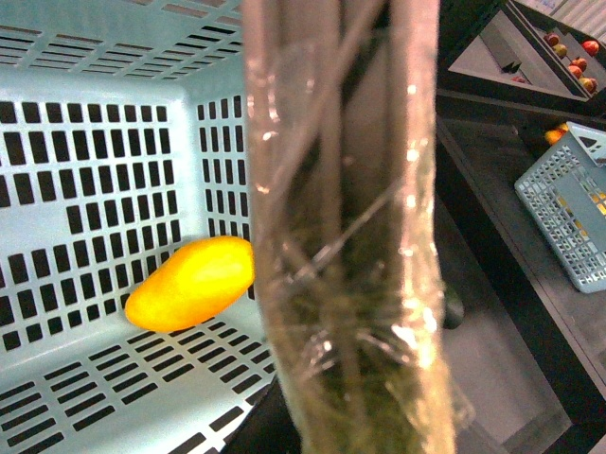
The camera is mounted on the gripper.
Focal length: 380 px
- Pixel [44, 133] is less than 40 centimeters from camera, true?
= yes
- distance camera pixel [172, 415]
I need it in centimeters. Roughly is fine. Digits only.
= 23
- Nearer to camera: pixel [597, 173], or pixel [563, 441]?
= pixel [563, 441]
